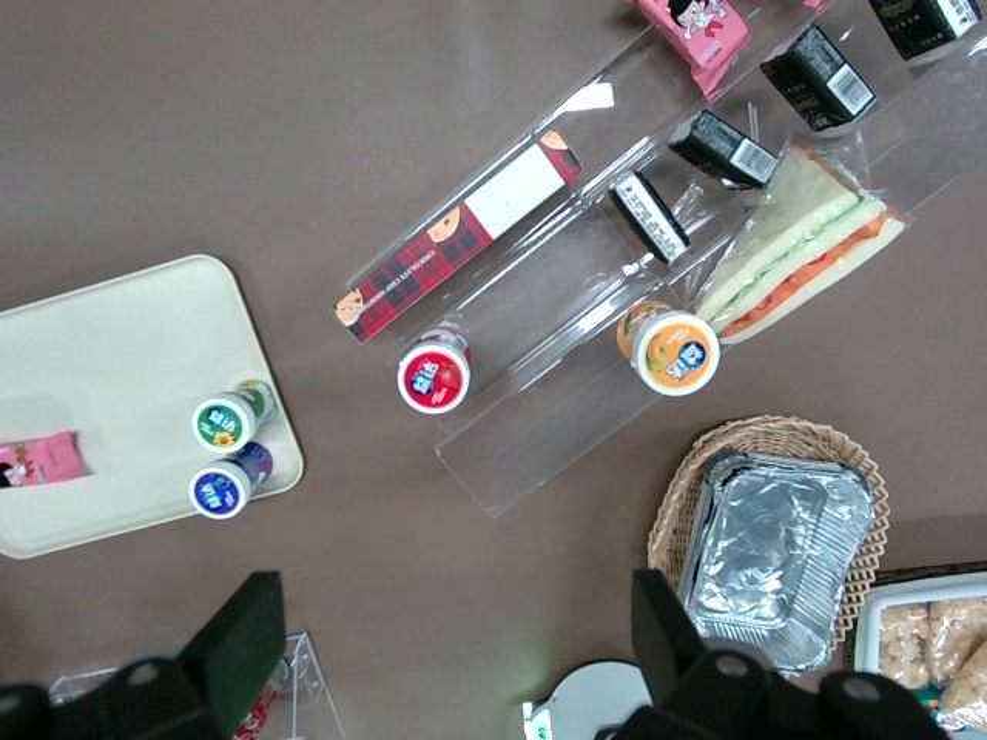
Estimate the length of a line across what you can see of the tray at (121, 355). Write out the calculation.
Physical span: about 26.8 cm
Edges: (85, 288), (154, 524)
Span in the image = sqrt((154 - 85)^2 + (524 - 288)^2) = 246 px
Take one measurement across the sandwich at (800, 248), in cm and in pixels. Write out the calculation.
Physical span: about 14.1 cm
Edges: (726, 343), (854, 180)
Span in the image = sqrt((854 - 726)^2 + (343 - 180)^2) = 207 px
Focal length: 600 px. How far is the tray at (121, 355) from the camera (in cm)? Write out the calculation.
Depth = focal length * physical span / span in the image = 600 * 26.8 / 246 = 65.4 cm
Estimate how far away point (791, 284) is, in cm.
39.6
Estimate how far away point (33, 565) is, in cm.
68.4
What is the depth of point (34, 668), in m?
0.717
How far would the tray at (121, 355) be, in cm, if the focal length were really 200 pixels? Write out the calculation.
Depth = focal length * physical span / span in the image = 200 * 26.8 / 246 = 21.8 cm
